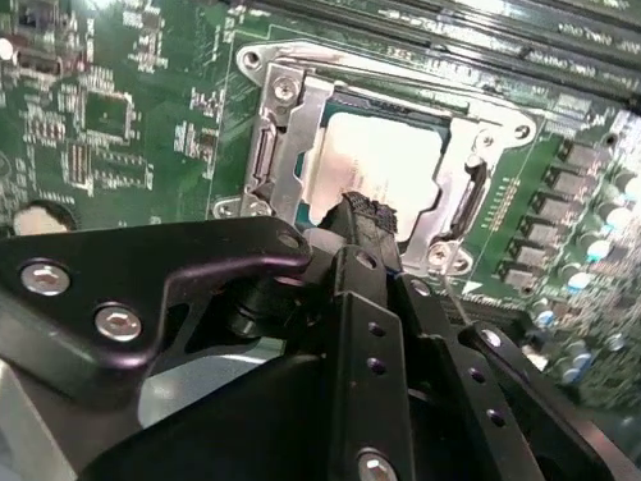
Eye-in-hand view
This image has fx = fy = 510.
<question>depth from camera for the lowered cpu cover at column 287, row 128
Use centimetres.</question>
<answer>about 17.1 cm</answer>
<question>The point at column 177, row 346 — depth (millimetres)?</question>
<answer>about 95 mm</answer>
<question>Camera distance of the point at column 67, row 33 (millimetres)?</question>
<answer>about 161 mm</answer>
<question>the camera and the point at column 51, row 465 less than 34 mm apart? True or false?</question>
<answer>false</answer>
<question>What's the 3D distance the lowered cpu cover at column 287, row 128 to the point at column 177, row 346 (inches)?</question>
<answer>about 3.8 in</answer>
